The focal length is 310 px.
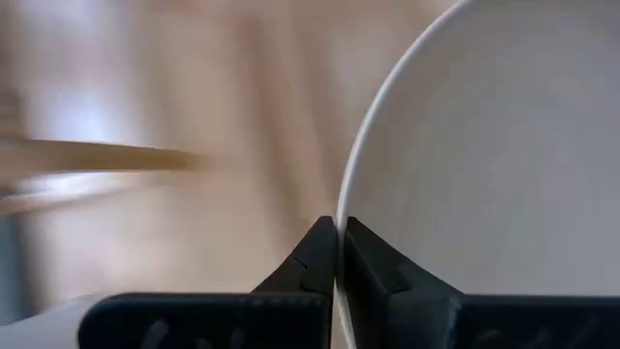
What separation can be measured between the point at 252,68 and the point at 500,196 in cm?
25.4

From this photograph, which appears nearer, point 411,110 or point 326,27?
point 411,110

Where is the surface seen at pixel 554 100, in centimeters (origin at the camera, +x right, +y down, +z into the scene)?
(10.9, -3.4, 13.9)

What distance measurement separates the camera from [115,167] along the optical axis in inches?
9.34

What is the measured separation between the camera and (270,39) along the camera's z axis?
12.18 inches

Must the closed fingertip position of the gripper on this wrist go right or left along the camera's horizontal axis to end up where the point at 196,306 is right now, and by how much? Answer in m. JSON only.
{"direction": "left", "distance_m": 0.023}

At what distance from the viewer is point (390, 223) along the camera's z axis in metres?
0.128

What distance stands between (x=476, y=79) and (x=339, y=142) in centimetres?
17.4

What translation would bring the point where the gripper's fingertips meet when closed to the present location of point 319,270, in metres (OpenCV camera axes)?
(-0.009, 0.001, -0.043)

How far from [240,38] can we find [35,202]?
313 mm

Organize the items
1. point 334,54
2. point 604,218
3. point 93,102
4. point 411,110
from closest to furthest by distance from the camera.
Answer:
point 411,110
point 604,218
point 334,54
point 93,102

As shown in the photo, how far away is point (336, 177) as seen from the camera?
0.299 m

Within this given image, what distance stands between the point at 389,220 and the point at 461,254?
4.0cm

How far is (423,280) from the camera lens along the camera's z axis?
0.207 ft

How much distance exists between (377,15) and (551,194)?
0.219 m

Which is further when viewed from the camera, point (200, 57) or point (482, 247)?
point (200, 57)

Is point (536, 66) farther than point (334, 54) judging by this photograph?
No

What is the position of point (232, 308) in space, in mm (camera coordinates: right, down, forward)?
(-9, 14, 34)

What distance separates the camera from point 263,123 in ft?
1.023

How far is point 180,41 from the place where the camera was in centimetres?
32.9

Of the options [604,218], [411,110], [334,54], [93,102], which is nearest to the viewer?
[411,110]

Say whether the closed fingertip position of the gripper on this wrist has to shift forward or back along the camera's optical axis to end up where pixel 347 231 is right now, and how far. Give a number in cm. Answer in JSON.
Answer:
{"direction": "back", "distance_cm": 1.8}

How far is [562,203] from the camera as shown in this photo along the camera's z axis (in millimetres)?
146

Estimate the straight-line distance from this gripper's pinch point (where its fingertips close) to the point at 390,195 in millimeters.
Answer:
30

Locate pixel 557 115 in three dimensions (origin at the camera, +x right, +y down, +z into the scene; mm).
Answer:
(112, -28, 141)

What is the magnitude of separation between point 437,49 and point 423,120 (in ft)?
0.088

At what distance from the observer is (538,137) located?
14.2 cm
